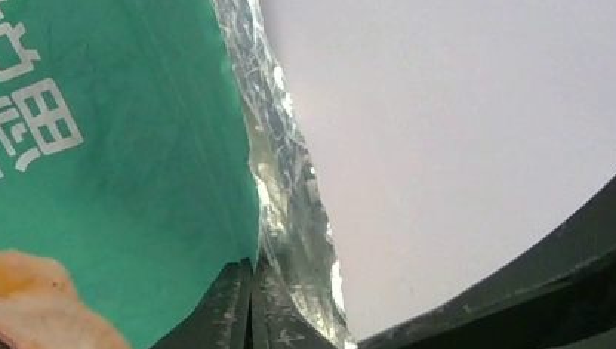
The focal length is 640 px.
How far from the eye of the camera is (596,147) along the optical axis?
0.819 m

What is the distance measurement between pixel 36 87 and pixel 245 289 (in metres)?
0.061

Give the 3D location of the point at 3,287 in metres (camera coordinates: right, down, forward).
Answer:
(-0.072, 0.027, 0.143)

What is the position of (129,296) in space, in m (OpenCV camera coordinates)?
(-0.041, 0.028, 0.142)

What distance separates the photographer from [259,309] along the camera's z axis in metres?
0.109

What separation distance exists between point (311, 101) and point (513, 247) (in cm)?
35.0

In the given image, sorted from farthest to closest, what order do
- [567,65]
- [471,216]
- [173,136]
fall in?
[471,216], [567,65], [173,136]

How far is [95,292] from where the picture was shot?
14.3 cm

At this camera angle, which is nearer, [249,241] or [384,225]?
[249,241]

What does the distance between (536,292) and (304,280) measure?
0.067 metres

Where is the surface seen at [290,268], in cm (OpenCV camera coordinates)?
(-0.4, 2.0, 13.5)

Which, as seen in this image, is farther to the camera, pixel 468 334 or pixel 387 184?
pixel 387 184

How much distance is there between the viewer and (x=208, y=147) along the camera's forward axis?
0.127 metres

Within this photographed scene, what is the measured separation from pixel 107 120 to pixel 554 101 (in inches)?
30.97

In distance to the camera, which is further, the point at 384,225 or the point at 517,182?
the point at 384,225

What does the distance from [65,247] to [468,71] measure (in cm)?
78.8

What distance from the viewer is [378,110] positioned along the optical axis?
3.017 ft

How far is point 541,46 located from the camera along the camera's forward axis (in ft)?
2.721

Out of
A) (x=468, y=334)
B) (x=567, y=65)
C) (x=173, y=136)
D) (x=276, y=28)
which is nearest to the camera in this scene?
(x=173, y=136)

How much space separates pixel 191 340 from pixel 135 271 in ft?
0.172

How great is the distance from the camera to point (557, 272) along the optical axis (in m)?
0.170

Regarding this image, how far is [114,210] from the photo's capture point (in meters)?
0.137

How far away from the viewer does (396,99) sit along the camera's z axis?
0.908 m
